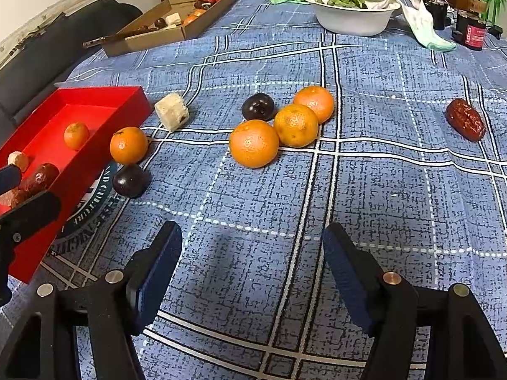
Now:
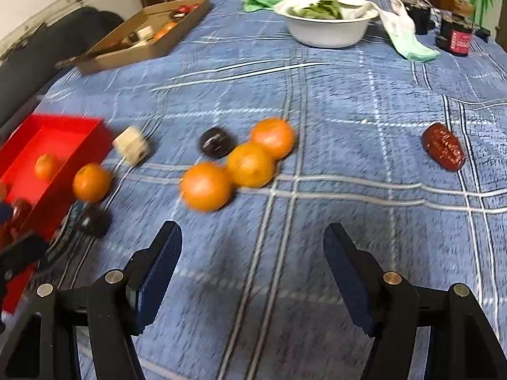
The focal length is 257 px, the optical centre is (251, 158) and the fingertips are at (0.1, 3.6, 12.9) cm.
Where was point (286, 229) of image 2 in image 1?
[332, 183]
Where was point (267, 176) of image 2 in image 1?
[312, 135]
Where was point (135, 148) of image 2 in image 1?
[177, 112]
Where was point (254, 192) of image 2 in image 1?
[298, 151]
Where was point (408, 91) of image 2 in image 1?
[432, 71]
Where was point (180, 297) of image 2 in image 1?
[227, 251]
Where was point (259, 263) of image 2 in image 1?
[309, 213]
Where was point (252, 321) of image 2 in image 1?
[305, 270]
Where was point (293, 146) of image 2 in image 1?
[333, 113]
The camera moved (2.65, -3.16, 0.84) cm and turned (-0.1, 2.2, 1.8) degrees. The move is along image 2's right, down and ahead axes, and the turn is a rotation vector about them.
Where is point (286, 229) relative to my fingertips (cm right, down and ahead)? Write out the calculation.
Same point in image 1: (332, 183)
Lens distortion: small
With the camera's turn undone = (332, 183) rotated by (0.1, -2.2, -1.8) degrees = (322, 180)
Parallax in y = 180 - 229 = -49 px
Pixels from centre = 180 - 158 = 22 px
Depth = (focal length × move down - pixels from centre × move ahead) / parallax = (257 × (-3.16) - 22 × 0.84) / (-49) = (-812.12 - 18.48) / (-49) = -830.6 / (-49) = 17.0 cm
Right of the camera ≈ 2.4 cm
Down from the camera ≈ 4.8 cm
From the fingertips = (right, down, depth) - fingertips = (2.4, 4.8, 17.0) - (0.1, 3.6, 12.9) = (2.3, 1.2, 4.1) cm
Between the fingers? no
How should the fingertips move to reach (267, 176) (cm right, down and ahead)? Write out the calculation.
Same point in image 1: (312, 135)
Lens distortion: small
With the camera's turn undone = (312, 135) rotated by (0.1, -2.2, -1.8) degrees = (301, 133)
Parallax in y = 133 - 176 = -43 px
Pixels from centre = 133 - 158 = -25 px
Depth = (focal length × move down - pixels from centre × move ahead) / parallax = (257 × (-3.16) - (-25) × 0.84) / (-43) = (-812.12 - (-21)) / (-43) = -791.12 / (-43) = 18.4 cm
Right of the camera = (x - centre x) × depth / focal length = (267 - 251) × 18.4 / 257 = 1.1 cm
Down from the camera = (y - centre y) × depth / focal length = (176 - 158) × 18.4 / 257 = 1.3 cm
From the fingertips = (right, down, depth) - fingertips = (1.1, 1.3, 18.4) - (0.1, 3.6, 12.9) = (1.0, -2.3, 5.5) cm
Between the fingers? no
